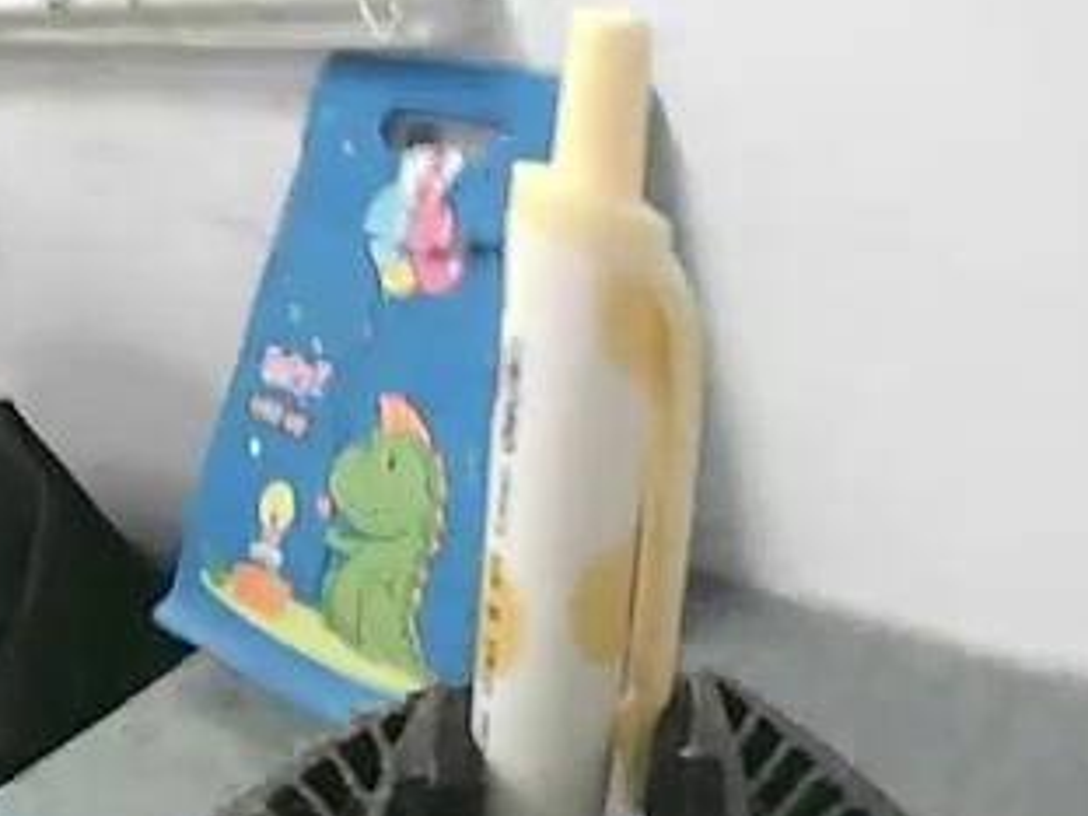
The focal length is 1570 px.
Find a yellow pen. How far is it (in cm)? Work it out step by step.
Location: (561, 386)
Opposite edges: (485, 632), (677, 647)
Span in the image = √((677 − 485)² + (647 − 632)²) = 193 px
Physical span ≈ 1.5 cm
Depth = focal length × physical span / span in the image = 1570 × 1.5 / 193 = 12.2 cm
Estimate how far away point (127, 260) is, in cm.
85.7
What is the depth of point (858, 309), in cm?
59.4
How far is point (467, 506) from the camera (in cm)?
63.2
